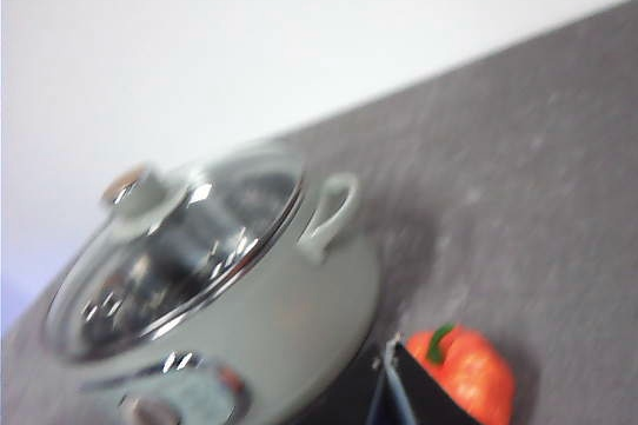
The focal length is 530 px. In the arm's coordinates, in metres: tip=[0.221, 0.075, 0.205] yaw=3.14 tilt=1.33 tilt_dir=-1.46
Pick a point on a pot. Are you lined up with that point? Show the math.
Pot: pixel (218, 301)
Spot straight below the gripper: below the picture
Error right in the picture ~ -0.141 m
Error up in the picture ~ 0.154 m
Picture right, in the arm's axes = (cos(yaw), sin(yaw)) = (cos(3.14), sin(3.14)) = (-1.000, 0.002)
Picture up, in the arm's axes = (-sin(yaw), cos(yaw)) = (-0.002, -1.000)
Move = error right * picture right + error up * picture up = -0.141 * (-1.000, 0.002) + 0.154 * (-0.002, -1.000) = (0.141, -0.154) m
New position = tip + move = (0.221, 0.075) + (0.141, -0.154) = (0.362, -0.079) m
Distance to move = sqrt(0.141**2 + (-0.154)**2) = 0.209 m
Lined up (within 0.02 m)? 0.209 >= 0.02, so no
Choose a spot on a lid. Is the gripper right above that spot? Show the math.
Lid: pixel (143, 287)
Spot straight below the gripper: below the picture
Error right in the picture ~ -0.291 m
Error up in the picture ~ 0.285 m
Picture right, in the arm's axes = (cos(yaw), sin(yaw)) = (cos(3.14), sin(3.14)) = (-1.000, 0.002)
Picture up, in the arm's axes = (-sin(yaw), cos(yaw)) = (-0.002, -1.000)
Move = error right * picture right + error up * picture up = -0.291 * (-1.000, 0.002) + 0.285 * (-0.002, -1.000) = (0.290, -0.286) m
New position = tip + move = (0.221, 0.075) + (0.290, -0.286) = (0.511, -0.211) m
Distance to move = sqrt(0.290**2 + (-0.286)**2) = 0.407 m
Lined up (within 0.02 m)? 0.407 >= 0.02, so no
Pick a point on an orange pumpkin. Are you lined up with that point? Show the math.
Orange pumpkin: pixel (462, 360)
Spot straight below the gripper: below the picture
Error right in the picture ~ -0.013 m
Error up in the picture ~ 0.122 m
Picture right, in the arm's axes = (cos(yaw), sin(yaw)) = (cos(3.14), sin(3.14)) = (-1.000, 0.002)
Picture up, in the arm's axes = (-sin(yaw), cos(yaw)) = (-0.002, -1.000)
Move = error right * picture right + error up * picture up = -0.013 * (-1.000, 0.002) + 0.122 * (-0.002, -1.000) = (0.013, -0.122) m
New position = tip + move = (0.221, 0.075) + (0.013, -0.122) = (0.234, -0.047) m
Distance to move = sqrt(0.013**2 + (-0.122)**2) = 0.123 m
Lined up (within 0.02 m)? 0.123 >= 0.02, so no
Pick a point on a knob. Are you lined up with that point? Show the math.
Knob: pixel (150, 417)
Spot straight below the gripper: below the picture
Error right in the picture ~ -0.216 m
Error up in the picture ~ 0.123 m
Picture right, in the arm's axes = (cos(yaw), sin(yaw)) = (cos(3.14), sin(3.14)) = (-1.000, 0.002)
Picture up, in the arm's axes = (-sin(yaw), cos(yaw)) = (-0.002, -1.000)
Move = error right * picture right + error up * picture up = -0.216 * (-1.000, 0.002) + 0.123 * (-0.002, -1.000) = (0.216, -0.123) m
New position = tip + move = (0.221, 0.075) + (0.216, -0.123) = (0.437, -0.048) m
Distance to move = sqrt(0.216**2 + (-0.123)**2) = 0.249 m
Lined up (within 0.02 m)? 0.249 >= 0.02, so no
